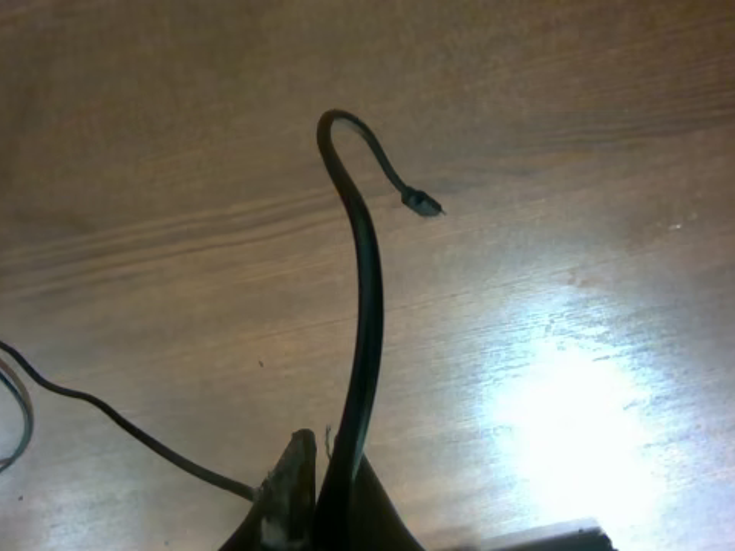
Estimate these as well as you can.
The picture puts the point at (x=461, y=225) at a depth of three hundred fifty-eight millimetres.
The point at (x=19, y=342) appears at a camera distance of three hundred fifty-three millimetres.
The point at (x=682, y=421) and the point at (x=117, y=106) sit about four hundred eighty-six millimetres from each other.
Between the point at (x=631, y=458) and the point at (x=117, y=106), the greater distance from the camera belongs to the point at (x=631, y=458).
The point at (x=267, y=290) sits three hundred fifty-eight millimetres from the camera.
